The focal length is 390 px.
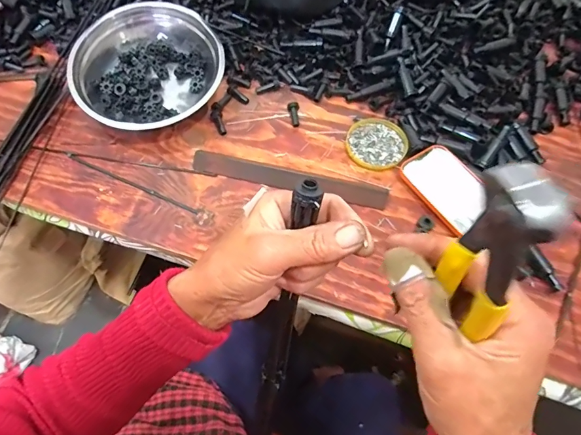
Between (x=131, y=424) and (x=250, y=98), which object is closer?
(x=131, y=424)

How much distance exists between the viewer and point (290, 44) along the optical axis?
647 millimetres

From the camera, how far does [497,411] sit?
203mm

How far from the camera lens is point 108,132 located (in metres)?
0.568

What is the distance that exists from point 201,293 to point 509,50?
0.647 m

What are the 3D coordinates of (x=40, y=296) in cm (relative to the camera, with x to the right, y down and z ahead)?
(-72.9, 22.9, 105.5)

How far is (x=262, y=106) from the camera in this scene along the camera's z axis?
0.609m

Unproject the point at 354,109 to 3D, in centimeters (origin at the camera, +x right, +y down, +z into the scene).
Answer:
(9.6, -16.9, 61.9)

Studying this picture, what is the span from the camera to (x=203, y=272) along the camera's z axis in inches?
10.25

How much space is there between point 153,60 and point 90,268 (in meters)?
0.730

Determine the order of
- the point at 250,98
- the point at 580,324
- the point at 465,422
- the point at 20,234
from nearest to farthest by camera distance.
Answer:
the point at 465,422
the point at 580,324
the point at 250,98
the point at 20,234

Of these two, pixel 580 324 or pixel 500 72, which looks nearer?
pixel 580 324

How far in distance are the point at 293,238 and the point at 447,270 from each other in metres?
0.087

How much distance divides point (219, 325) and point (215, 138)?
0.351 meters

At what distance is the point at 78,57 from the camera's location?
1.816ft

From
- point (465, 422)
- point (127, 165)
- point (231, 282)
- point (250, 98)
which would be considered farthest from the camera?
point (250, 98)

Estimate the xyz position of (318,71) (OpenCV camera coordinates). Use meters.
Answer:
(0.040, -0.231, 0.622)

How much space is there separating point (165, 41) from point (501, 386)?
0.642 metres

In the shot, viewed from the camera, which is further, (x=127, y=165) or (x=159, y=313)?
(x=127, y=165)

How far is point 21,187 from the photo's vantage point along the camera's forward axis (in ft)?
1.674

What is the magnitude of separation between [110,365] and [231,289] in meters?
0.131

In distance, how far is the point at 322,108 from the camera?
24.34 inches

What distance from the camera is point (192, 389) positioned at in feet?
1.716
